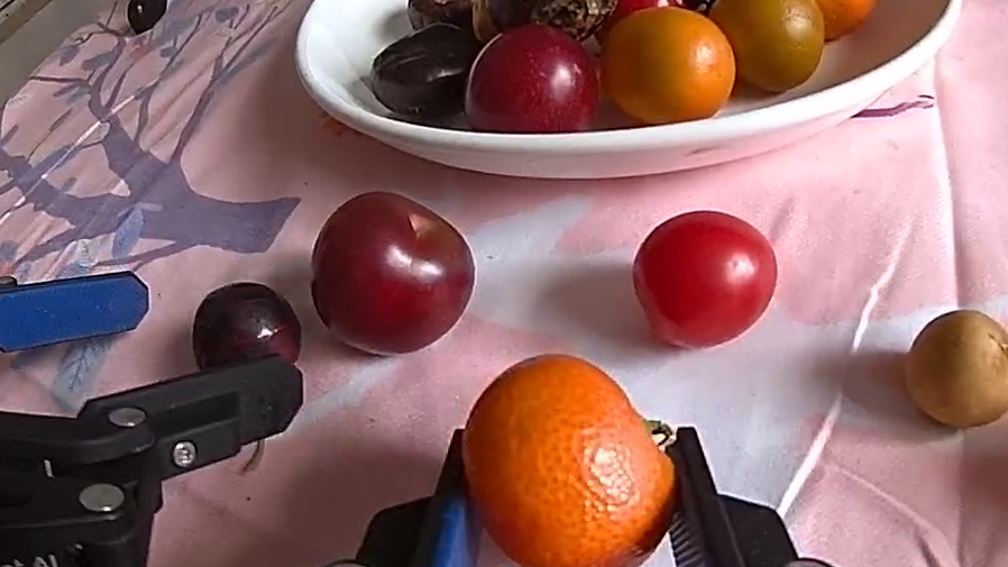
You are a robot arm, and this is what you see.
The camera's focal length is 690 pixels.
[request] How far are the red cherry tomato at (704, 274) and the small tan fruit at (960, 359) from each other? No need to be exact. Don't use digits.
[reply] two inches
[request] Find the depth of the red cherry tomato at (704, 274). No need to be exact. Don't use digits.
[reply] six inches
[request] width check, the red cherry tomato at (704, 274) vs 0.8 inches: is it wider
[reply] yep
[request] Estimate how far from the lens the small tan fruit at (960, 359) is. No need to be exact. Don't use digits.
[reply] five inches
